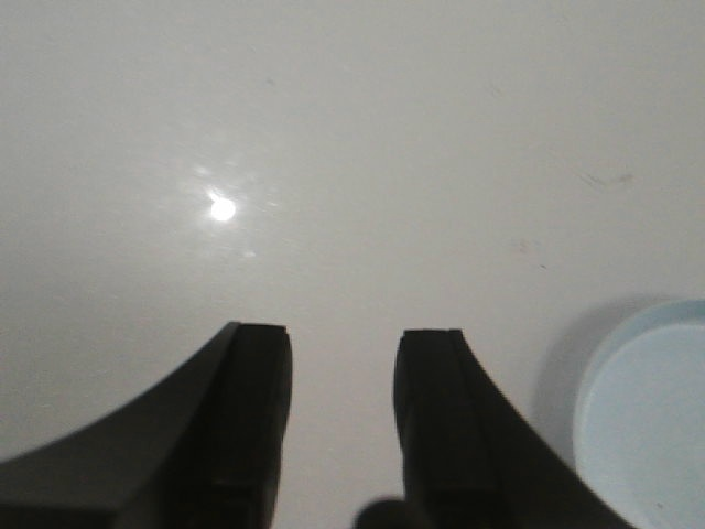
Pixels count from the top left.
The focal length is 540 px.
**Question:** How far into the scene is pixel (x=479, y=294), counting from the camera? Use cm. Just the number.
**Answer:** 34.8

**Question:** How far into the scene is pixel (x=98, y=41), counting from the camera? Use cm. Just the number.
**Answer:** 40.8

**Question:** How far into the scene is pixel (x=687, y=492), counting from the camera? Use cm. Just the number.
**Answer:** 30.8

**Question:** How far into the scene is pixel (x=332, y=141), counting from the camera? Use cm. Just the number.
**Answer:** 38.4

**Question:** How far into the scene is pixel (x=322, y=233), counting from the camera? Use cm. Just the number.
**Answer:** 36.0

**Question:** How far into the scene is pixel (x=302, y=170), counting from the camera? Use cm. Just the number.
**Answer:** 37.6

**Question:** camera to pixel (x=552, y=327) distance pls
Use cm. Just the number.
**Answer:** 34.1

